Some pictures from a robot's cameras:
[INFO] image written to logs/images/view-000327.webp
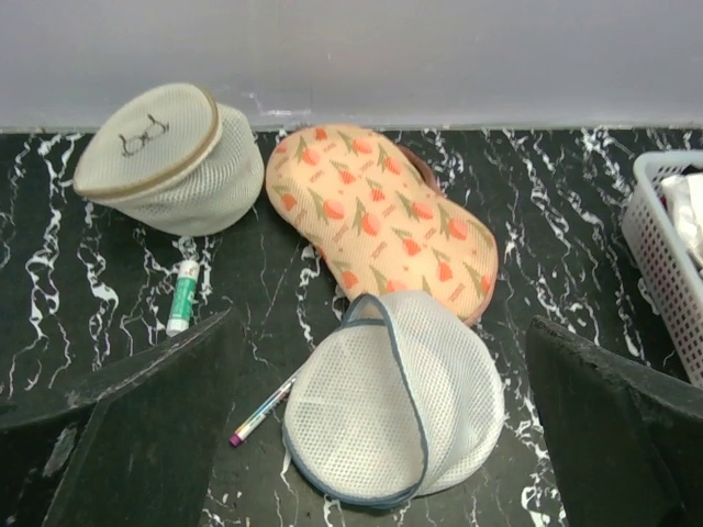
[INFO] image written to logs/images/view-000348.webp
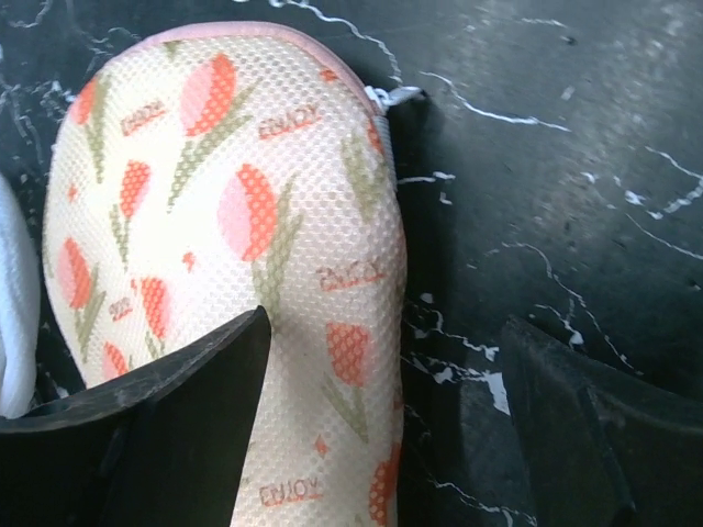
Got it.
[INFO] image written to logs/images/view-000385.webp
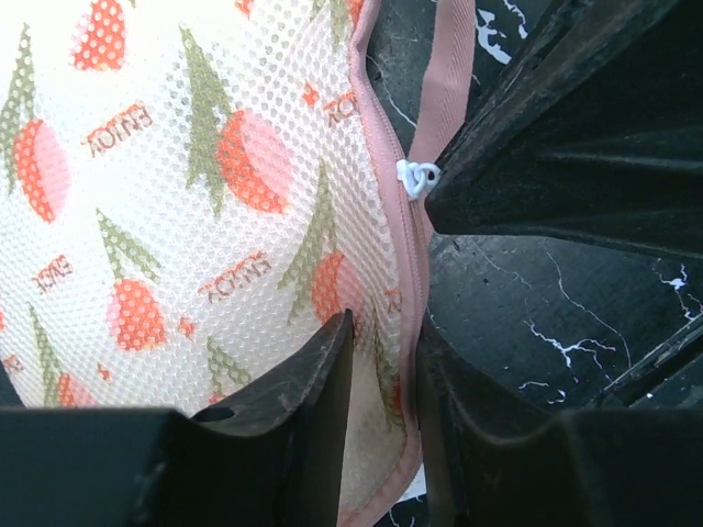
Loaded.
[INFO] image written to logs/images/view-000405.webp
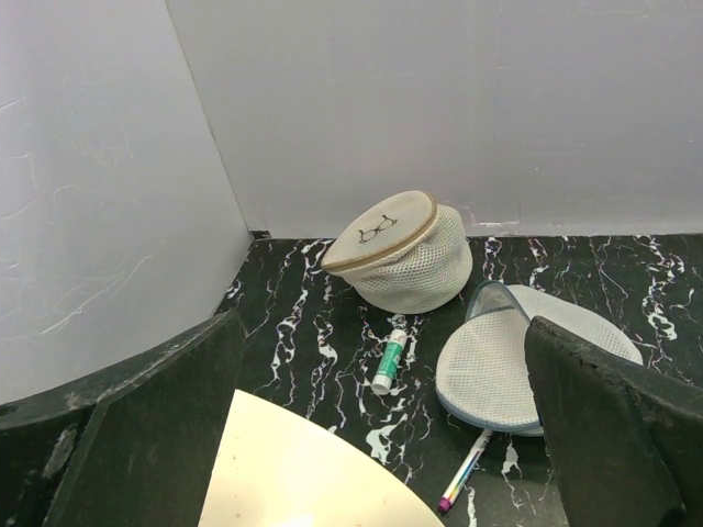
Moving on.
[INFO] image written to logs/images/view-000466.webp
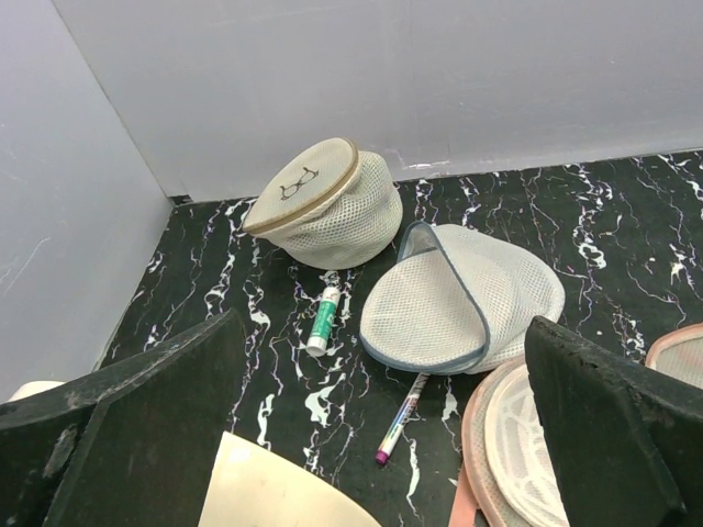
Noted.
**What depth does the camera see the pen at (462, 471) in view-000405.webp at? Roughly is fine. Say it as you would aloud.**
Forty-one centimetres

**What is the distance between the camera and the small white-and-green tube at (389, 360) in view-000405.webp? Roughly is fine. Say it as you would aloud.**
Fifty-two centimetres

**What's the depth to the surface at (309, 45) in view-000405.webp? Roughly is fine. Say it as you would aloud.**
Sixty-two centimetres

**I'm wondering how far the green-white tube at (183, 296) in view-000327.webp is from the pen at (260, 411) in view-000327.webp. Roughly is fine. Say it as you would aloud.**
Fourteen centimetres

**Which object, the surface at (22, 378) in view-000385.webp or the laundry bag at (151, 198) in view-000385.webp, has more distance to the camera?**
The surface at (22, 378) in view-000385.webp

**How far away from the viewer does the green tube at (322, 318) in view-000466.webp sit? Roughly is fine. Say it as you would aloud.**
Fifty-one centimetres

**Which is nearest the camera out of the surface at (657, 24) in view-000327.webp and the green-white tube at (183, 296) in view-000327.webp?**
The green-white tube at (183, 296) in view-000327.webp

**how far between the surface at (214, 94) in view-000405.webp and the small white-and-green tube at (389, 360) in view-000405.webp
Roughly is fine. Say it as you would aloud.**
Forty-five centimetres

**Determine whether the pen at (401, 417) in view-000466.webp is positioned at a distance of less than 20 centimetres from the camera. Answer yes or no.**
No

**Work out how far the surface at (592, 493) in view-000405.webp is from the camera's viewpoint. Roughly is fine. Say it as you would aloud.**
Ten centimetres

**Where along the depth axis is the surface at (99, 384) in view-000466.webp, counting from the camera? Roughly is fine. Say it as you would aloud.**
Nine centimetres

